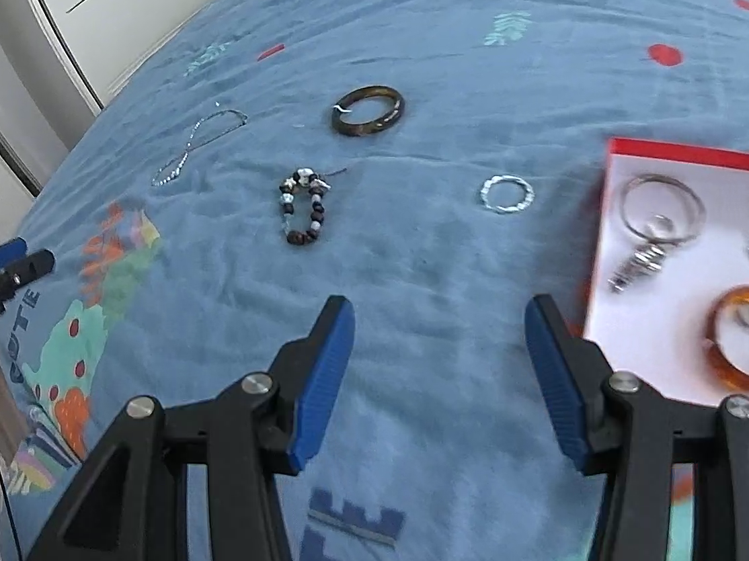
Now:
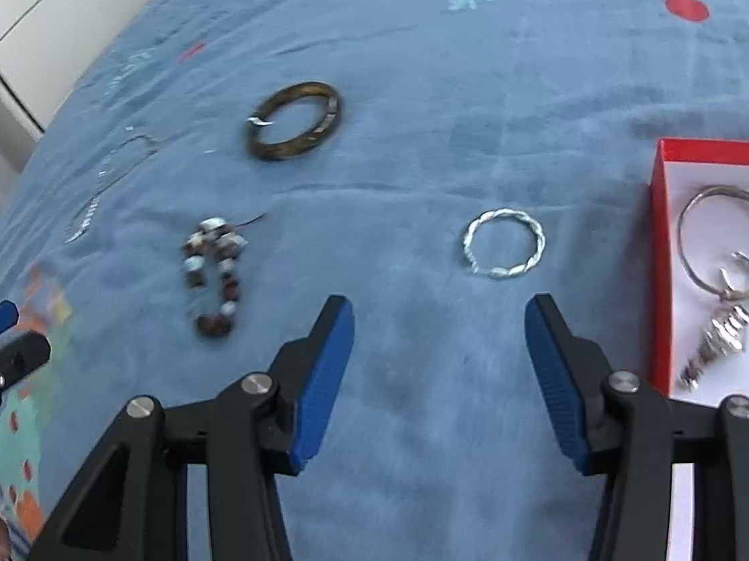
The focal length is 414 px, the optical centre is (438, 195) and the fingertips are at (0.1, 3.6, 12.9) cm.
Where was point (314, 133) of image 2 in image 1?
[383, 121]
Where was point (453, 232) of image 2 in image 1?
[474, 186]
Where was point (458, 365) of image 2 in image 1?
[471, 257]
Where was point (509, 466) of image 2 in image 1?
[496, 319]
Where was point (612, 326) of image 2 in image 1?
[568, 245]
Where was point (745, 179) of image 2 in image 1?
[675, 170]
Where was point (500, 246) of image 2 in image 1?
[503, 195]
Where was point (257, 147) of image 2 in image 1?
[341, 125]
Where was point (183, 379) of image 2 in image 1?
[272, 275]
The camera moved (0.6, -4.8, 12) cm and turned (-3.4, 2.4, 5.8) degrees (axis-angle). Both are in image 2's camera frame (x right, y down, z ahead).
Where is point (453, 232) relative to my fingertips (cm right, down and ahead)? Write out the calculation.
Match in image 1: (474, 186)
Lens distortion: small
With the camera's turn undone = (474, 186) rotated by (3.4, -2.4, -5.8) degrees = (454, 159)
Disparity in y = 159 − 232 = -73 px
Pixels from centre = 159 − 195 = -36 px
Depth = (focal length × move down − pixels from centre × move ahead) / disparity = (414 × (-4.8) − (-36) × 12) / (-73) = (-1987.2 − (-432)) / (-73) = -1555.2 / (-73) = 21.3 cm
Right of the camera = (x − centre x) × depth / focal length = (453 − 438) × 21.3 / 414 = 0.8 cm
Down from the camera = (y − centre y) × depth / focal length = (232 − 195) × 21.3 / 414 = 1.9 cm
From the fingertips = (right, down, depth) − fingertips = (0.8, 1.9, 21.3) − (0.1, 3.6, 12.9) = (0.7, -1.7, 8.4) cm
Is that point where the fingertips would close? no
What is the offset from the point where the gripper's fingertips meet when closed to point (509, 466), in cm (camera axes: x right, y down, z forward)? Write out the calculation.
Match in image 1: (496, 319)
Lens distortion: too large to triangulate
Estimated depth ≈ 13.6 cm
Right of the camera ≈ 2.8 cm
Down from the camera ≈ 10.7 cm
From the fingertips = (right, down, depth) − fingertips = (2.8, 10.7, 13.6) − (0.1, 3.6, 12.9) = (2.7, 7.1, 0.7) cm
Is that point where the fingertips would close? no
